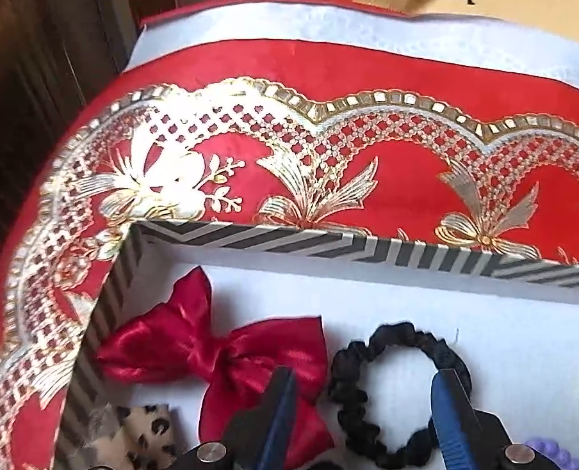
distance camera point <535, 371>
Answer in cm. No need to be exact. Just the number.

16

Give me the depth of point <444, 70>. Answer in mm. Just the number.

250

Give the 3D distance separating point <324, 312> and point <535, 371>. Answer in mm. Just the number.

115

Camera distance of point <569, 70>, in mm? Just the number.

235

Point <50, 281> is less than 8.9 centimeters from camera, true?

No

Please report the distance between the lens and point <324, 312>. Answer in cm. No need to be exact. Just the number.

19

